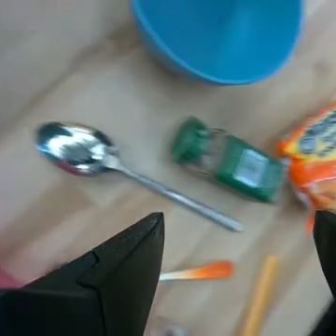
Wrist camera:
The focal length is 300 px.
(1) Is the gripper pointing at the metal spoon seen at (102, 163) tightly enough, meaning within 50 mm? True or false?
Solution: false
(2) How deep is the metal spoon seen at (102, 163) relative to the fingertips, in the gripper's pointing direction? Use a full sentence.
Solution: Projected onto the approach axis, the distance from the fingertips to the metal spoon seen at (102, 163) comes to 0.142 m.
